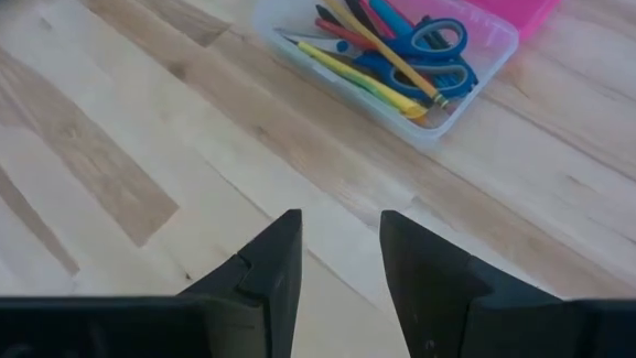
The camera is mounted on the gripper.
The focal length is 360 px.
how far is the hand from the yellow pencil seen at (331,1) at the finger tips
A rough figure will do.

~29 cm

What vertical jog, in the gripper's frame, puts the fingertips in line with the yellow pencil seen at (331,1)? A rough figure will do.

up 8 cm

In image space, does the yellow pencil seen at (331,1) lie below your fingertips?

no

